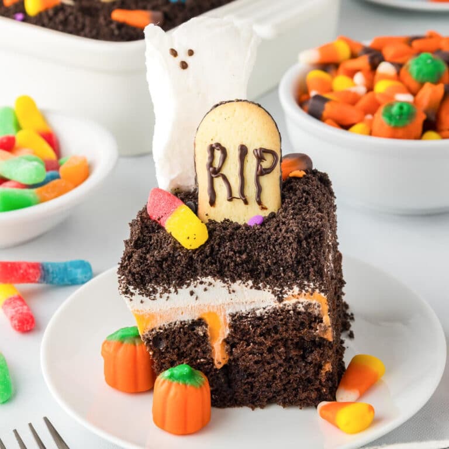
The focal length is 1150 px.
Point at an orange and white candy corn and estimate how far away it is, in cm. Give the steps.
Location: (347, 415)
Edge pixels: (317, 410), (373, 418)
Size in the image = sqrt((373 - 317)^2 + (418 - 410)^2) = 57 px
Real size ≈ 2.0 cm
Distance = focal length * real size / size in the image = 1150 * 2.0 / 57 = 40.4 cm
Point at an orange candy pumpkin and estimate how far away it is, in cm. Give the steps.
Location: (181, 400)
Edge pixels: (180, 434), (183, 364)
Size in the image = sqrt((183 - 180)^2 + (434 - 364)^2) = 70 px
Real size ≈ 2.5 cm
Distance = focal length * real size / size in the image = 1150 * 2.5 / 70 = 41.1 cm
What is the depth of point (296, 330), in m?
0.425
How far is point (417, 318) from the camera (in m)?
0.460
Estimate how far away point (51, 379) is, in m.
0.430
